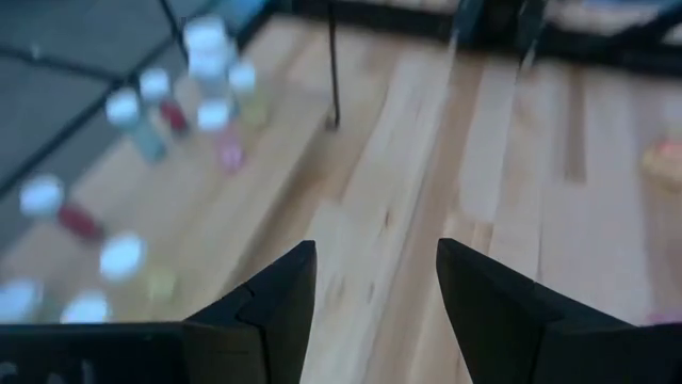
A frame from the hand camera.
I need to move sideways to line up with the white cap at <41, 195>, and the move is twenty-four centimetres left.
I need to move sideways to line up with the pink bottle at <214, 110>, and the move is twelve centimetres left.
In the wrist view, the vertical jog that puts the tool tip in line with the pink bottle at <214, 110> is two centimetres up.
For the fingertips to be even with the pink bottle at <214, 110>, the arm must advance twenty-one centimetres.
The axial distance from the jaws to the white cap at <41, 195> is fourteen centimetres.
